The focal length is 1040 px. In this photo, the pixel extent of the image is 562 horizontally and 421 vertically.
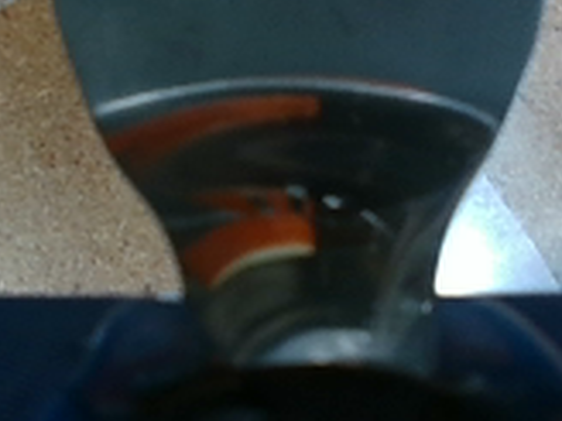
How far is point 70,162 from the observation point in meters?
0.259

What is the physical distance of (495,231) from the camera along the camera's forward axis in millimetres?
274

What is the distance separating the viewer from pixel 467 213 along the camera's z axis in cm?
27.3

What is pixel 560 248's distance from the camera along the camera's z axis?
0.276m

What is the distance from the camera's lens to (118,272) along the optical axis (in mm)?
263

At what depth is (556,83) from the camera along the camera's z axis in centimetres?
27.3

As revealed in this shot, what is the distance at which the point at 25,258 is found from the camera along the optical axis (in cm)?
26.0

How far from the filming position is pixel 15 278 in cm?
26.0
